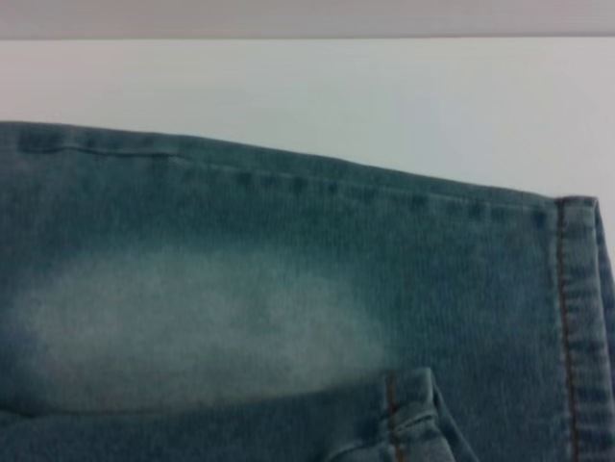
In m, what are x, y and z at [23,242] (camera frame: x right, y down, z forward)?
(-0.149, 0.005, 0.302)

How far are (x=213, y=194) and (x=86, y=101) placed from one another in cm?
11.6

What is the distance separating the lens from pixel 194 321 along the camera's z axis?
0.270m

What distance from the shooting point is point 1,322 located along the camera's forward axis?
0.901 feet

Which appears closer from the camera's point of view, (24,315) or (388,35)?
(24,315)

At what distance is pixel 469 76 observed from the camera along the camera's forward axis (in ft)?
1.141

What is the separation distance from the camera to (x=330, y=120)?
1.098ft

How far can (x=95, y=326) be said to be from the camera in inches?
10.67

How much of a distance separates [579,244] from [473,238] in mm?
49

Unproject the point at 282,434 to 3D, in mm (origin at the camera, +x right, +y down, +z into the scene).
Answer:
(-13, 83, 241)

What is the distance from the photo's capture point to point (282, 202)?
30.6cm

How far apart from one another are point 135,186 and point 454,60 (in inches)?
8.02

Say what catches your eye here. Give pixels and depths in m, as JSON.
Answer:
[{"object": "faded leg", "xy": [192, 326], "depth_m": 0.269}]

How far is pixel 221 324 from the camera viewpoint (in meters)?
0.269

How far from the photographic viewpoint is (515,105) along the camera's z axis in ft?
1.082

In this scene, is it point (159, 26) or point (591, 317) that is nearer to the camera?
point (591, 317)

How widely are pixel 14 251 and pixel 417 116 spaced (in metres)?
0.226
